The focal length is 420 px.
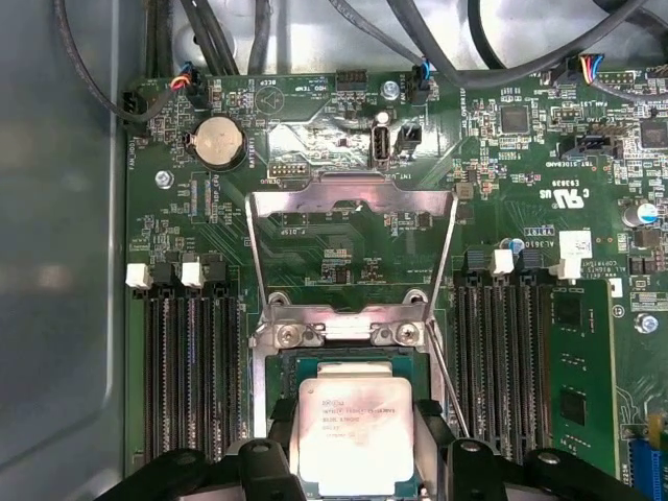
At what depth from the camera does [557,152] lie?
171 mm

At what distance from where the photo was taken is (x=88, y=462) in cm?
14.6

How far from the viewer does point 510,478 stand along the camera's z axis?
10.4cm

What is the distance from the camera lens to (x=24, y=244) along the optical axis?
0.118 meters

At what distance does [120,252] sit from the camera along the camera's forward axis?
6.60 inches

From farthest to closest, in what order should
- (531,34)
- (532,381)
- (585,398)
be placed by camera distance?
(531,34) > (532,381) > (585,398)

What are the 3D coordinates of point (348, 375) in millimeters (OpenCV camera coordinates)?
(6, 46, 160)

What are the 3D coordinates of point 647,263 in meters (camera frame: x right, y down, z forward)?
(0.128, 0.003, 0.166)

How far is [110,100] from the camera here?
0.150 m

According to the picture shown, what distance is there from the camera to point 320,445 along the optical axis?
0.505 feet

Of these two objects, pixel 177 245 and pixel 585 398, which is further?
pixel 177 245

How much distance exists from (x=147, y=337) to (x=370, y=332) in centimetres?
8.8

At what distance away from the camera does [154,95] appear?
173 mm

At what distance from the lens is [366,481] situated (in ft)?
0.503

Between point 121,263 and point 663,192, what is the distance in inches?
8.85

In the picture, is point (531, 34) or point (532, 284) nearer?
point (532, 284)

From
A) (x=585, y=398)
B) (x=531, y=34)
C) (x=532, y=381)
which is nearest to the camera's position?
(x=585, y=398)

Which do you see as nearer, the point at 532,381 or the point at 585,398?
the point at 585,398

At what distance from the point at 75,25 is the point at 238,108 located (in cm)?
6.2

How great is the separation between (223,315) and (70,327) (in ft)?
0.172

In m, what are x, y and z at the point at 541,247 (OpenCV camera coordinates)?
(0.086, -0.003, 0.169)

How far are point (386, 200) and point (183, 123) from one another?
0.091 meters

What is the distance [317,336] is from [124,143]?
113mm
